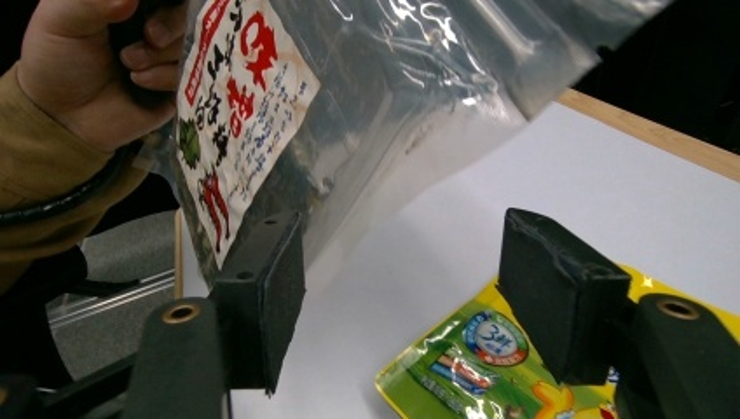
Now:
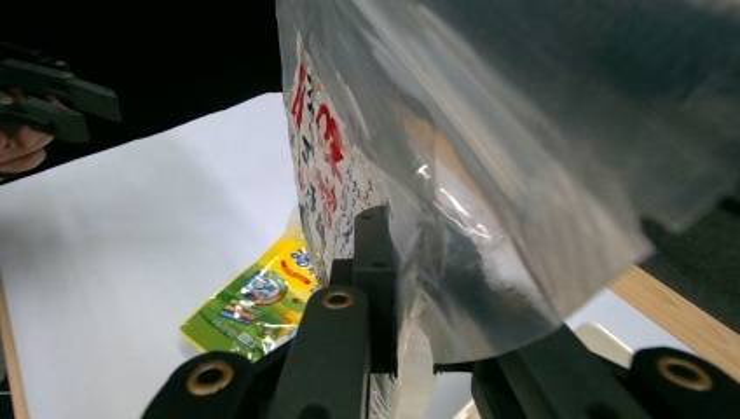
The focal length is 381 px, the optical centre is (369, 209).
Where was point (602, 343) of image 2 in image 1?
out of view
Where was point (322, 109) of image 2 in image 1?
moved
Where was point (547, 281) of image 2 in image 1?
moved
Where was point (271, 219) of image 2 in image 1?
[481, 243]
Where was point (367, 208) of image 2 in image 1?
moved
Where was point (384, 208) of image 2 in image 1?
moved
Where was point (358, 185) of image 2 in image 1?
moved
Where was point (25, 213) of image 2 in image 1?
hidden
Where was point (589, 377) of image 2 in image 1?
on the gripper
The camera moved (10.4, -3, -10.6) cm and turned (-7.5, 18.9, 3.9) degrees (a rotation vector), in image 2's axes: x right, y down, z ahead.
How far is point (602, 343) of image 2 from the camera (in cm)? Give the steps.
In image 1: out of view, so can't triangulate
Estimated depth ≈ 36.4 cm
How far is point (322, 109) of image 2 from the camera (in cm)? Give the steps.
In image 1: it moved, so can't triangulate
Estimated depth ≈ 14.2 cm
